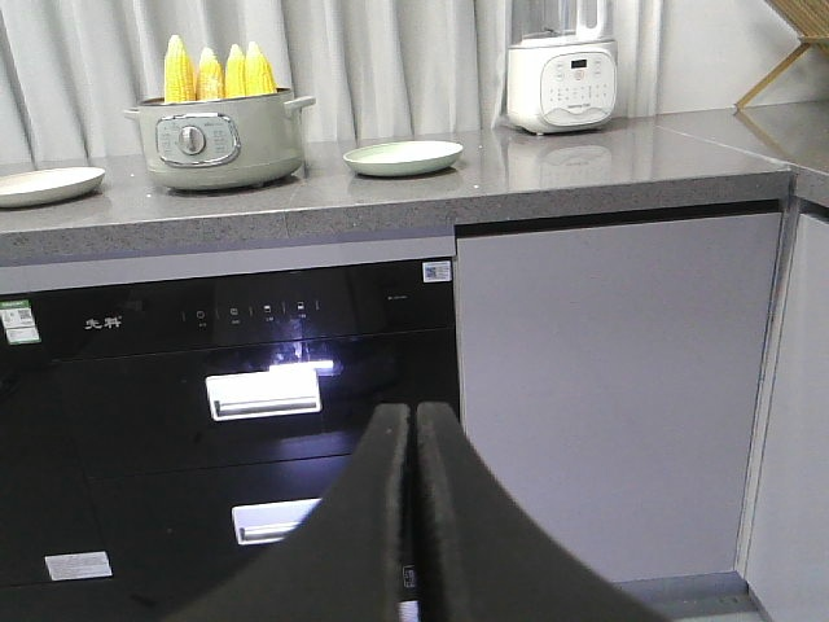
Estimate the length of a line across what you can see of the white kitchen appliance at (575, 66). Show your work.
Actual span ≈ 20.9 cm
Edge pixels: (508, 66), (615, 66)
Span in the image = 615 - 508 = 107 px
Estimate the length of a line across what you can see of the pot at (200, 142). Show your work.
Actual span ≈ 23.4 cm
Edge pixels: (143, 147), (300, 134)
Span in the image = sqrt((300 - 143)^2 + (147 - 134)^2) = 158 px
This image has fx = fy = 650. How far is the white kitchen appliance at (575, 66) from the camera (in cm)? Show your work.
Distance = focal length * actual span / span in the image = 650 * 20.9 / 107 = 127.0 cm
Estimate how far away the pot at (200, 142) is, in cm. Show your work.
Distance = focal length * actual span / span in the image = 650 * 23.4 / 158 = 96.3 cm
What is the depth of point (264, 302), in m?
0.93
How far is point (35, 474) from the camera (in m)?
1.01
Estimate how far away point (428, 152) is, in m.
1.12
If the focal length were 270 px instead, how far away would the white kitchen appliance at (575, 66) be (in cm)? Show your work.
Distance = focal length * actual span / span in the image = 270 * 20.9 / 107 = 52.7 cm
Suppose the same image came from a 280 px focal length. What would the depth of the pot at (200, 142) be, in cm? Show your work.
Distance = focal length * actual span / span in the image = 280 * 23.4 / 158 = 41.5 cm
